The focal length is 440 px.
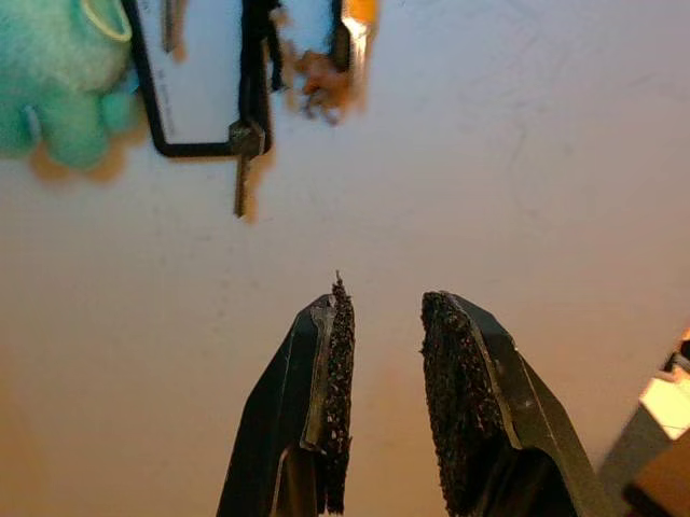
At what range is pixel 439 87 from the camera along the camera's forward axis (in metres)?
0.22

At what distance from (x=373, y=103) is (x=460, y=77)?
0.05 metres

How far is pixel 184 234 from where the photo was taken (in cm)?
25.6

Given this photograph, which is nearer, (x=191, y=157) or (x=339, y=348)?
(x=339, y=348)

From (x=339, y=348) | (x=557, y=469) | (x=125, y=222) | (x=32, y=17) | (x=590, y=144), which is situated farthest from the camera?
(x=125, y=222)

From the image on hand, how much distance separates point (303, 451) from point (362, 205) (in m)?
0.19

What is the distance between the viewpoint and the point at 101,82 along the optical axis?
20.2 cm

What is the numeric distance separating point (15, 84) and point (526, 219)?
0.27 meters

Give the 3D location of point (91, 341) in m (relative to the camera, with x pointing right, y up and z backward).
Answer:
(-0.171, -0.060, -0.287)

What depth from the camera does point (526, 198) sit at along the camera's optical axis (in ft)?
0.79

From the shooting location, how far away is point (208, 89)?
0.22m

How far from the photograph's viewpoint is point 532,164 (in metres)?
0.23

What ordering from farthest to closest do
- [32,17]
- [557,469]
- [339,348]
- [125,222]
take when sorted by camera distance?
[125,222] > [32,17] > [339,348] > [557,469]

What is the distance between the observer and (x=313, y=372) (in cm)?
7.8

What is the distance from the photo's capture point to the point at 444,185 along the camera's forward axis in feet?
0.79

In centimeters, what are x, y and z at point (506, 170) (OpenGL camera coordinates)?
(8.8, 4.5, -23.5)

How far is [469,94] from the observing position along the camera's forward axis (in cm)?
22.2

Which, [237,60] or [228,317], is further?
[228,317]

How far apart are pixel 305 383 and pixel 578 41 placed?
8.76 inches

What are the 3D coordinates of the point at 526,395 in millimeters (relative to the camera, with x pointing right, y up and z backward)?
(31, -24, -72)

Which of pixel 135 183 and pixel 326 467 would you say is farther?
pixel 135 183

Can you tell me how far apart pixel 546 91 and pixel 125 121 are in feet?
0.71

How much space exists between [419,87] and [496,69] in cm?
3.9
